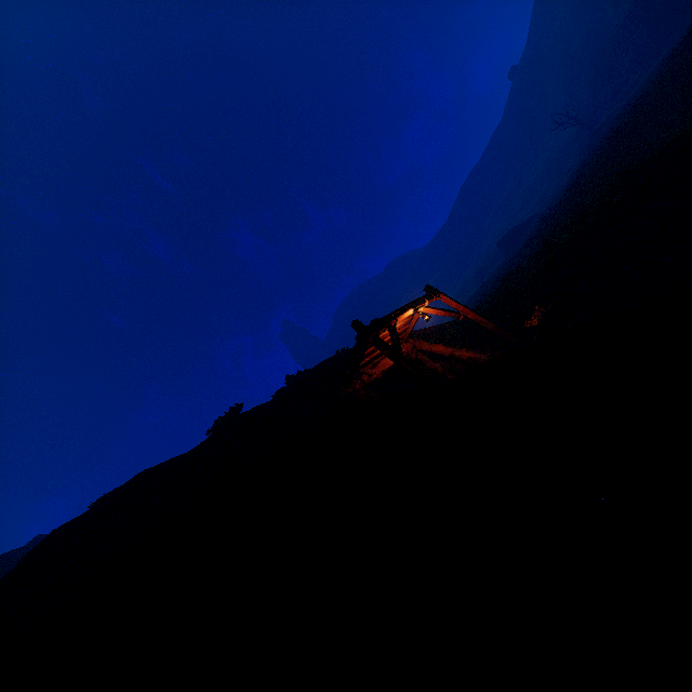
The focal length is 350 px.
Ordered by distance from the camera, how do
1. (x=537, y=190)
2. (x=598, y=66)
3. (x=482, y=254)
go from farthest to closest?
(x=482, y=254), (x=537, y=190), (x=598, y=66)

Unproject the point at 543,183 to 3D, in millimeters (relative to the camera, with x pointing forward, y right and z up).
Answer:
(60500, 34504, 28454)

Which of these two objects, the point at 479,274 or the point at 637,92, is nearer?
the point at 637,92

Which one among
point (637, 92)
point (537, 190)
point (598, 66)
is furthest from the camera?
point (537, 190)

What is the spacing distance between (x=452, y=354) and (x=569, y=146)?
6266cm

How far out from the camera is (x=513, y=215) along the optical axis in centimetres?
7038

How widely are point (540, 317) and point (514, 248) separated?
146 feet

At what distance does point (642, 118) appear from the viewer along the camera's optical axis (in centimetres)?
2078

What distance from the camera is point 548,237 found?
2011 cm

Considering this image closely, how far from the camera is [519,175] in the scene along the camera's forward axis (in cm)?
7975

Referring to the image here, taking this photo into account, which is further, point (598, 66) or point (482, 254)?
point (482, 254)

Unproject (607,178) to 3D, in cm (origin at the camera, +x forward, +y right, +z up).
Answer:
(1992, 1503, 962)

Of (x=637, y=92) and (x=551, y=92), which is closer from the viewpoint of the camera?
(x=637, y=92)

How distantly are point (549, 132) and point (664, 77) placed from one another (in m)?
56.9

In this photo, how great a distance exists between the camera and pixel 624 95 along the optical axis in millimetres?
41250

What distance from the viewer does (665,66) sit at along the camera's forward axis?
26.0 m

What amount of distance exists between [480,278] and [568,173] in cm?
1928

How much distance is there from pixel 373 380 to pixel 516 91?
98.3m

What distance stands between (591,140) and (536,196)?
19.3 meters

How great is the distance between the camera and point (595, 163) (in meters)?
25.7

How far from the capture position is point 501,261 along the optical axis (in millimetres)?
55969

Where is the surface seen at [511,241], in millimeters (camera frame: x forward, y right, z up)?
(52750, 25304, 15907)

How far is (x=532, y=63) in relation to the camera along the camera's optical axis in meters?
69.6
